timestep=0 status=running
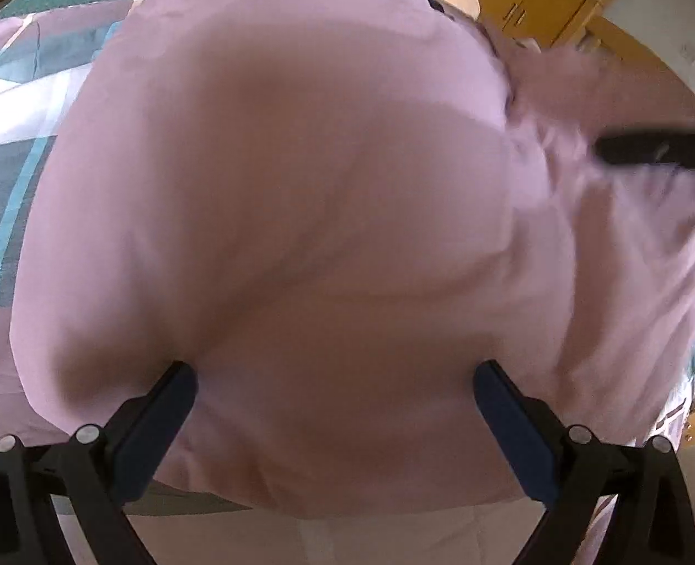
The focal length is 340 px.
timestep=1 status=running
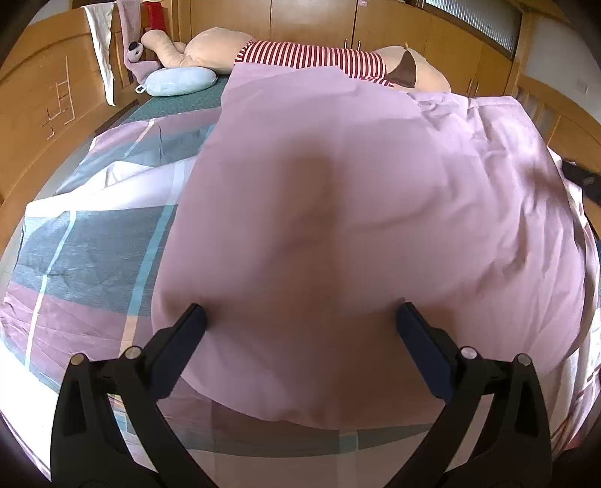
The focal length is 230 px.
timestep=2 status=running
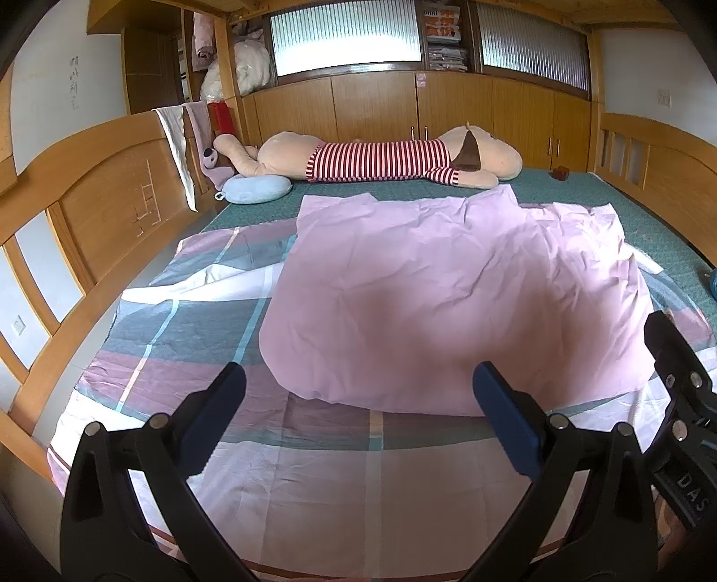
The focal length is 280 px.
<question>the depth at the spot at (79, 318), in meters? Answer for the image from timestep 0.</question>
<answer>0.094m</answer>
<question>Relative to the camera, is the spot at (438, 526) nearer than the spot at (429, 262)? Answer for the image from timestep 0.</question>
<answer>no</answer>
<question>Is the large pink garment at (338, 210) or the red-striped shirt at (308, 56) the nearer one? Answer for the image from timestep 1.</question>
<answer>the large pink garment</answer>
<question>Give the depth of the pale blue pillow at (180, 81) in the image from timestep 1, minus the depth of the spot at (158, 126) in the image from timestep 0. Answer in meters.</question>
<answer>0.442m</answer>
